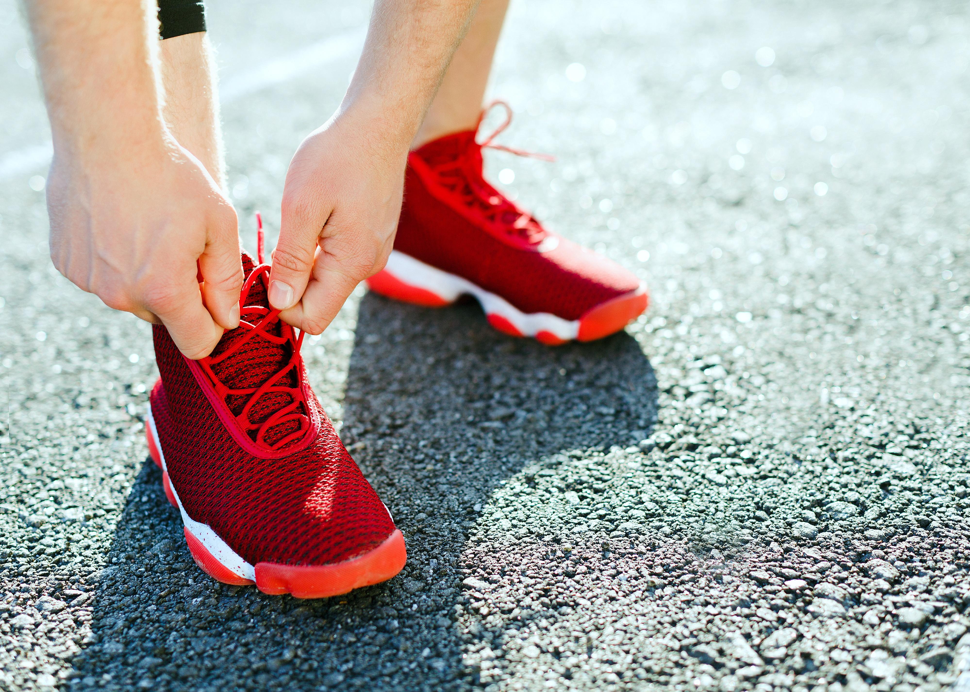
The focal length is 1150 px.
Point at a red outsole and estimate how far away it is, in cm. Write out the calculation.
Location: (588, 321)
Opposite edges: (370, 288), (636, 317)
Apparent span = √((636 - 370)² + (317 - 288)²) = 268 px
True span ≈ 24.2 cm
Depth = focal length · true span / apparent span = 1150 · 24.2 / 268 = 103.8 cm
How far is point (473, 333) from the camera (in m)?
1.104
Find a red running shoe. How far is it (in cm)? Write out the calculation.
Location: (265, 464)
Opposite edges: (163, 327), (335, 595)
Apparent span = √((335 - 163)² + (595 - 327)²) = 318 px
True span ≈ 22.7 cm
Depth = focal length · true span / apparent span = 1150 · 22.7 / 318 = 82.1 cm
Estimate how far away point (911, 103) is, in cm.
152.0
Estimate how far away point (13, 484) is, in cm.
90.6
